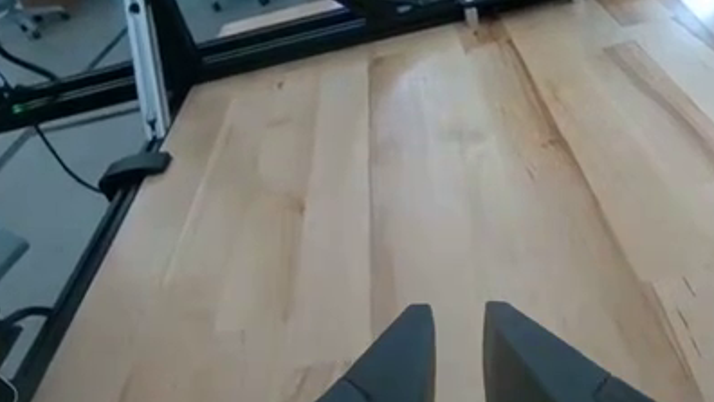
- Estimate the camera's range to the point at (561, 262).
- Looks like 0.305 metres.
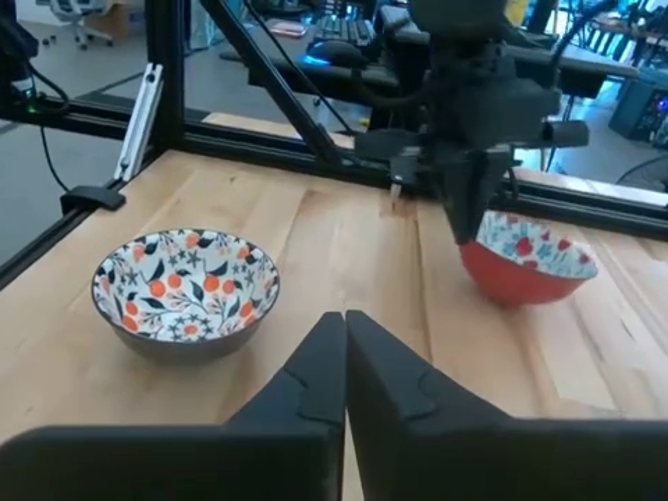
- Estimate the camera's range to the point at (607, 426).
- Looks like 0.037 metres.
